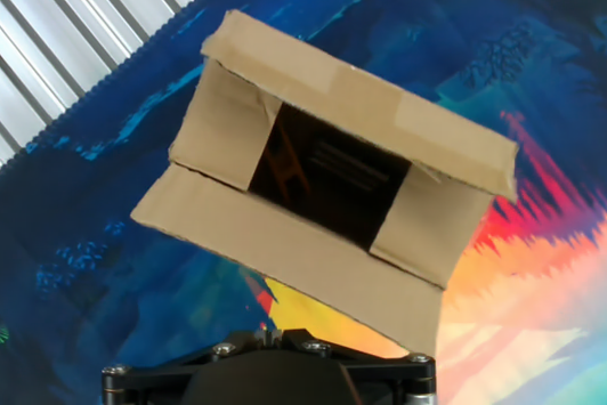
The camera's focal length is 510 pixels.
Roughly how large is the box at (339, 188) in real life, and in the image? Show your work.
Real size ≈ 20.5 cm
Opposite edges: (186, 116), (465, 247)
Apparent size = √((465 − 186)² + (247 − 116)²) = 308 px
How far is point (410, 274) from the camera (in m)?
0.34
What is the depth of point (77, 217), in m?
0.49
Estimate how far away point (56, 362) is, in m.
0.49
